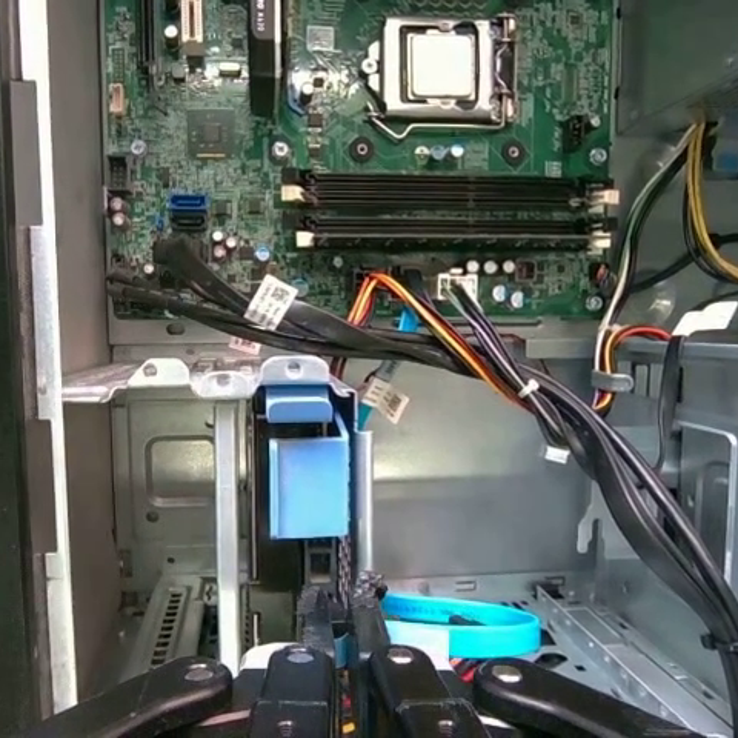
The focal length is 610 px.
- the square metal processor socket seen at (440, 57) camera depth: 28.6 cm
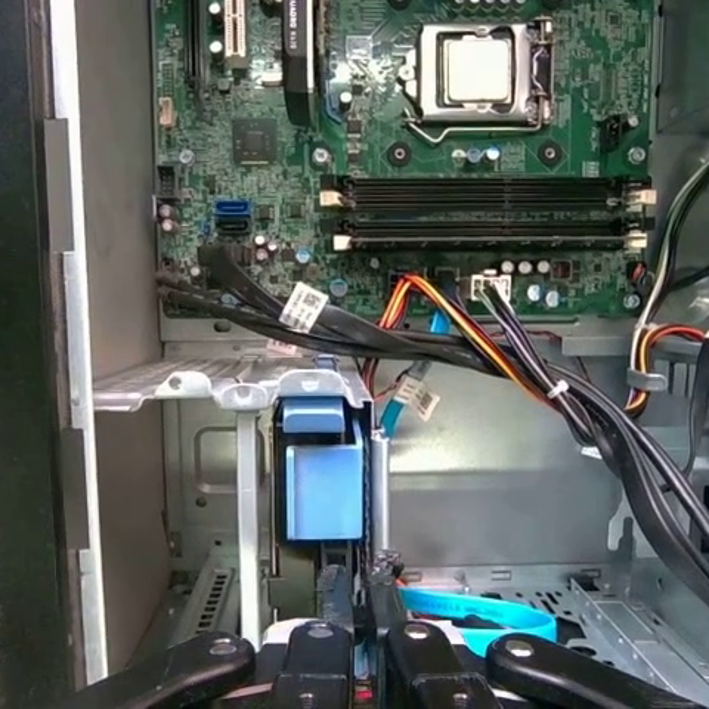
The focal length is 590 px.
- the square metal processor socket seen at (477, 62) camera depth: 28.1 cm
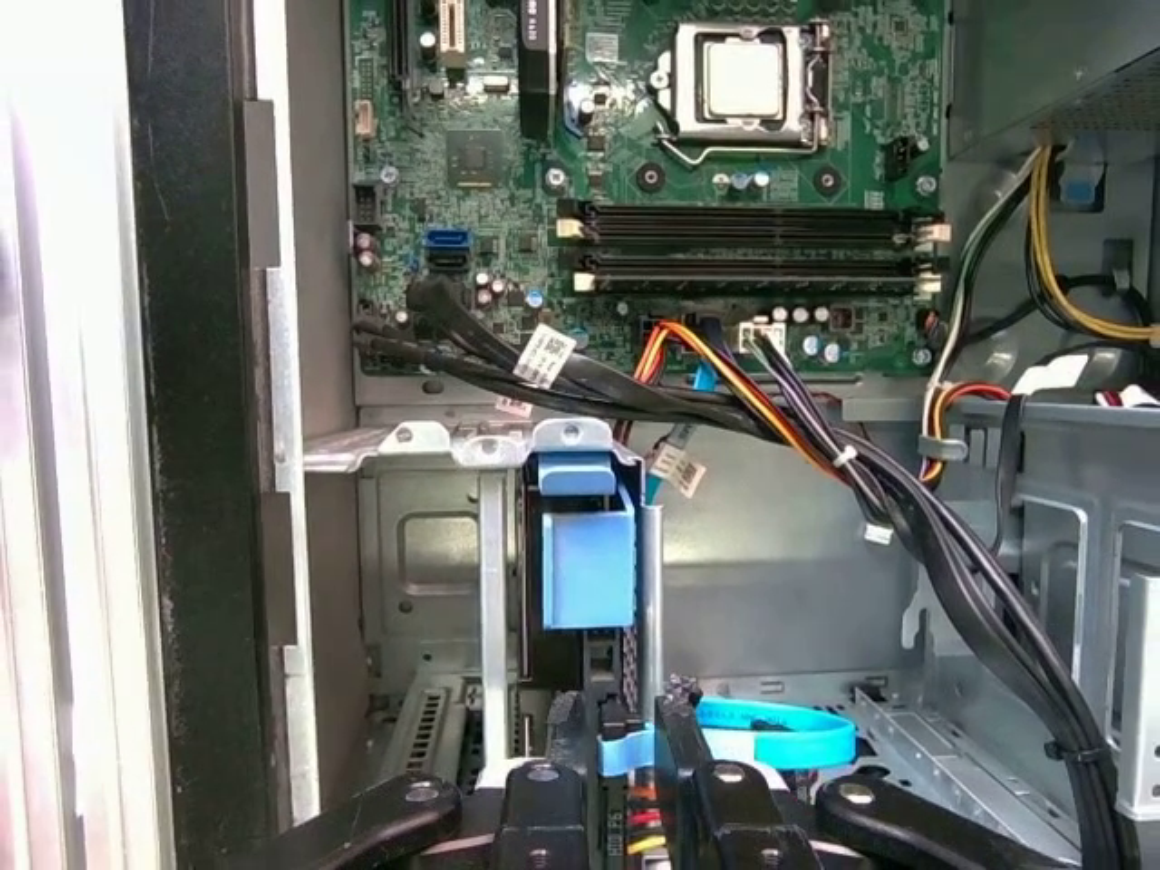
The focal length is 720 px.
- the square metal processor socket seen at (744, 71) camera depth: 28.9 cm
